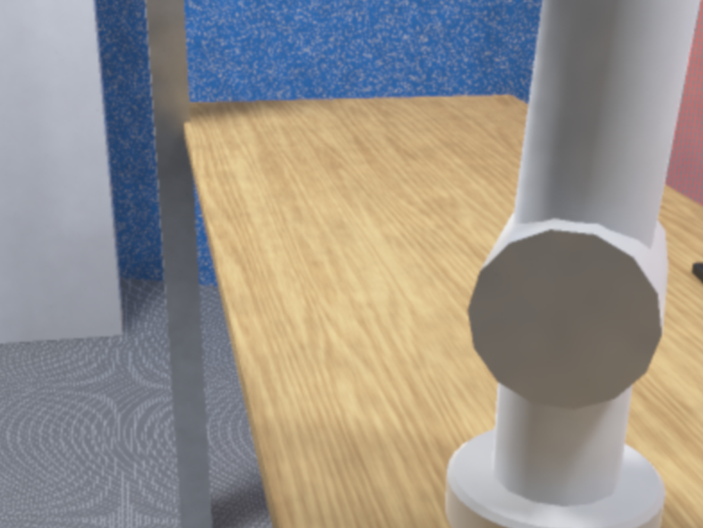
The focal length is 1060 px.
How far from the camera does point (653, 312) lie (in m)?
0.565

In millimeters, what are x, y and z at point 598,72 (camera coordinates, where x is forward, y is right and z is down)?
(552, 128, -98)

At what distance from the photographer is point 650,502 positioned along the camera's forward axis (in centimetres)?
64.4

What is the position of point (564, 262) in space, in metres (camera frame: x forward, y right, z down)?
(0.571, 0.115, -0.001)

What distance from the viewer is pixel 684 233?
1280 millimetres

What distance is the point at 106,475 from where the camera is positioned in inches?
92.66

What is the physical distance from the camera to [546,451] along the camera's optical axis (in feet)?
2.068

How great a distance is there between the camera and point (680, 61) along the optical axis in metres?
0.561

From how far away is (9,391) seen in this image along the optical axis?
274.6cm

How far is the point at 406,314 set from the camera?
40.50 inches

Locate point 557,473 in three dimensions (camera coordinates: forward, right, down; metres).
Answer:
(0.633, 0.125, 0.128)

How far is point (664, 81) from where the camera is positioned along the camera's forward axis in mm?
556
